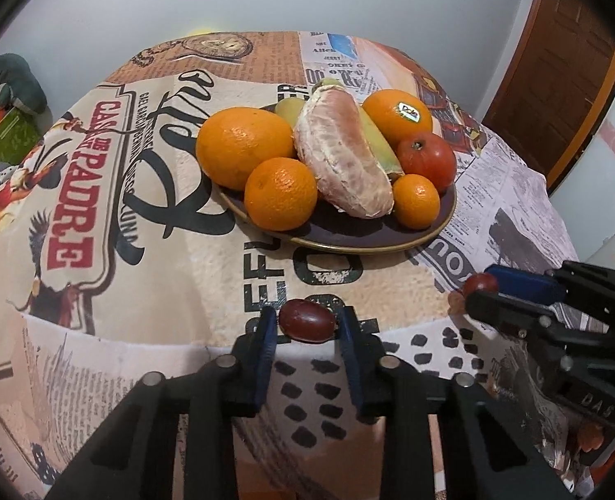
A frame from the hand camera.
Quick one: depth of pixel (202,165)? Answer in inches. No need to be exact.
about 5in
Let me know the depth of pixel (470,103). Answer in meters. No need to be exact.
about 1.50m
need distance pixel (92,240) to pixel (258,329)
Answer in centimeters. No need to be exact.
about 14cm
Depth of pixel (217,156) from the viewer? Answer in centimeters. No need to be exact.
about 13cm
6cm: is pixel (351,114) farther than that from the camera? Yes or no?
yes
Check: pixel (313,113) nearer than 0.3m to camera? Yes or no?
yes
